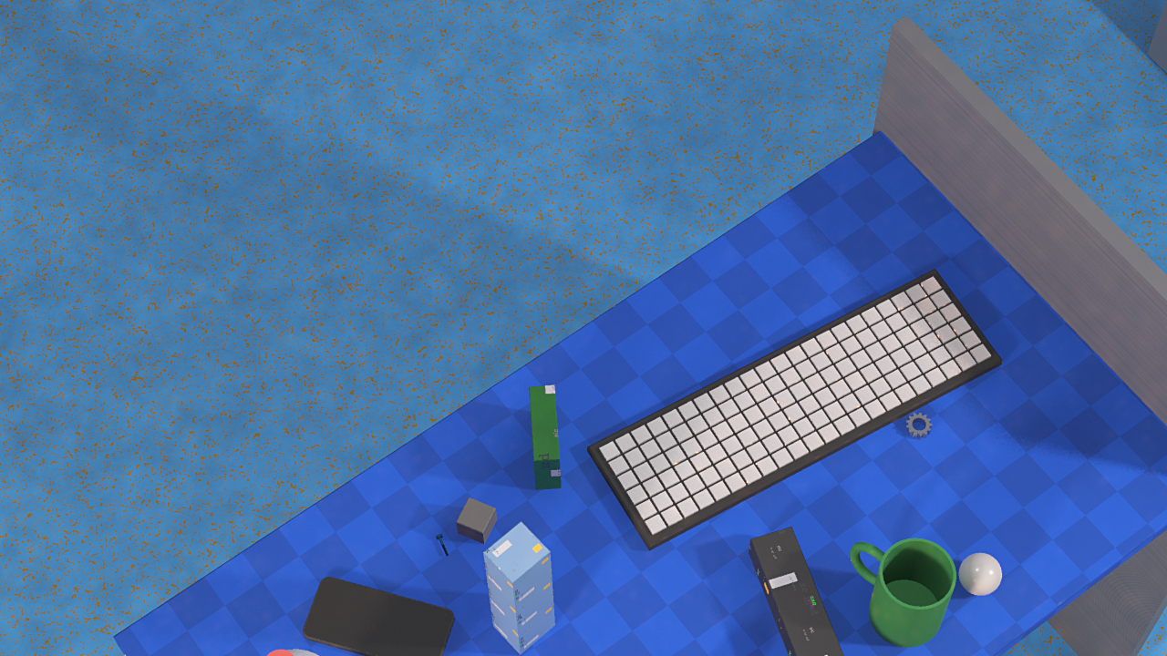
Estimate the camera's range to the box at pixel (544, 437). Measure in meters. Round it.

2.3 m from the camera.

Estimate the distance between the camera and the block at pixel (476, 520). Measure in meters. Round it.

I'd say 2.3 m.

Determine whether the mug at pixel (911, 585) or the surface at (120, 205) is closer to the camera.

The closer one is the mug at pixel (911, 585).

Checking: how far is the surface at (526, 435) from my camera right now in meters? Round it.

2.4 m from the camera.

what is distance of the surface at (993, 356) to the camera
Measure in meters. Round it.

The surface at (993, 356) sits about 2.4 m away.

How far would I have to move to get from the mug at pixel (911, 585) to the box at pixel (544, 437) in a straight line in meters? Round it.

0.4 m or so.

